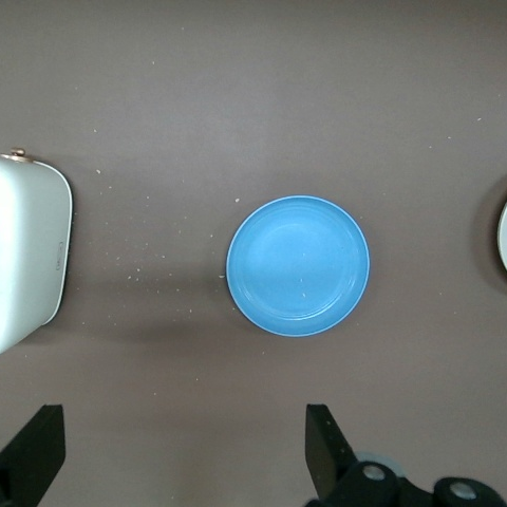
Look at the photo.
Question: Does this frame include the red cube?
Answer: Nope.

Question: wrist view, how much up or down to line the jaws with the blue plate at column 297, row 263? Answer in a sentence.
Answer: The vertical component of the blue plate at column 297, row 263's offset from the gripper axis, in the wrist image, is 1.7 cm up.

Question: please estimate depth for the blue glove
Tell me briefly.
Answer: I don't see a blue glove.

